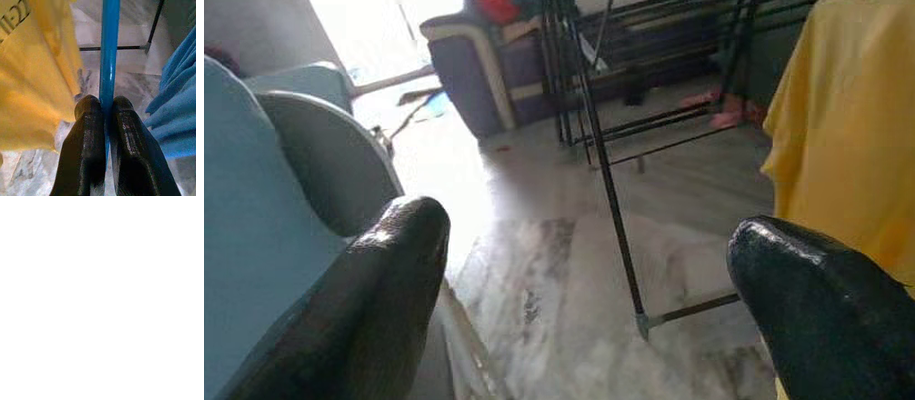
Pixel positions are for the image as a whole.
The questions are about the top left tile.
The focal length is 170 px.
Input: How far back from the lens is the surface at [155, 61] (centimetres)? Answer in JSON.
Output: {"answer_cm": 89.3}
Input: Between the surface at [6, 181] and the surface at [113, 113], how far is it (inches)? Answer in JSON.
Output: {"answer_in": 32.5}
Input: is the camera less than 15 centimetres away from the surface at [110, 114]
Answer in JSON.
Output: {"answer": true}
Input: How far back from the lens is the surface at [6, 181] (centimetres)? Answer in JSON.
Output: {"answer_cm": 71.1}
